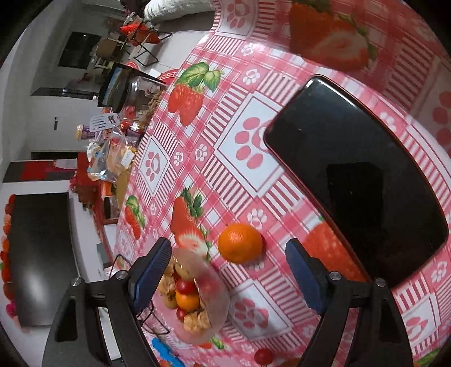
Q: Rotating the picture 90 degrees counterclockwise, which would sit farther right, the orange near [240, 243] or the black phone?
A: the orange
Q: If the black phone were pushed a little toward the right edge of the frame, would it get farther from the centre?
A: yes
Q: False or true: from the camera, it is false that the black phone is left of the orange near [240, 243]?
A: true
